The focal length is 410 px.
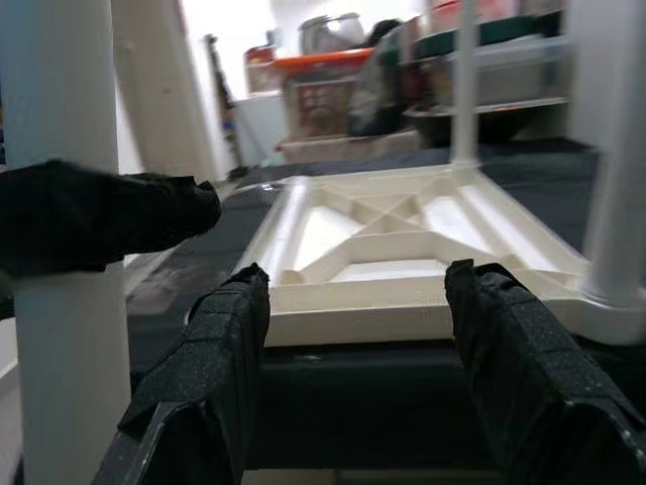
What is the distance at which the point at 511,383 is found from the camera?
0.07 meters

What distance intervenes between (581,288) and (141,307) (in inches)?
18.00

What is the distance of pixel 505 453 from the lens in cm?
7.1

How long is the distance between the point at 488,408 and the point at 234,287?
0.06 m

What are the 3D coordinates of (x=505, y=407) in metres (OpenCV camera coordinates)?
(0.033, 0.030, 0.074)

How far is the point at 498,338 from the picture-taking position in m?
0.08

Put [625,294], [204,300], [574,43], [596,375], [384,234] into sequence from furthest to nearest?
1. [574,43]
2. [384,234]
3. [625,294]
4. [204,300]
5. [596,375]

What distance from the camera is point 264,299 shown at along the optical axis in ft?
0.34

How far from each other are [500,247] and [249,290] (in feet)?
1.37

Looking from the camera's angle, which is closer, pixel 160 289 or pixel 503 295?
pixel 503 295

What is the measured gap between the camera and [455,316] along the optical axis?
9.8 cm

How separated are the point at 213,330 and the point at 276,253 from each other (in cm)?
42.6

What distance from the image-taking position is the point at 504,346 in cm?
7.5

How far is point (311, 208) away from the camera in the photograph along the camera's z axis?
0.69 meters

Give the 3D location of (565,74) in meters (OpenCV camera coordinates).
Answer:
(0.534, -0.362, 0.898)

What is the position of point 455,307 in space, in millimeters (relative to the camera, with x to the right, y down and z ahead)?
(32, 16, 97)

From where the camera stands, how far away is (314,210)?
2.259ft

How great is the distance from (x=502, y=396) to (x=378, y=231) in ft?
1.54

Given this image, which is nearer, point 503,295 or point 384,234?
point 503,295

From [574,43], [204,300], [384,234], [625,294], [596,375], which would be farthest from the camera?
[574,43]

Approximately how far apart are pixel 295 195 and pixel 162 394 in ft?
2.06

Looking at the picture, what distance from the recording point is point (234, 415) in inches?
2.72

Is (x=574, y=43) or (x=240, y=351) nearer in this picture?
(x=240, y=351)
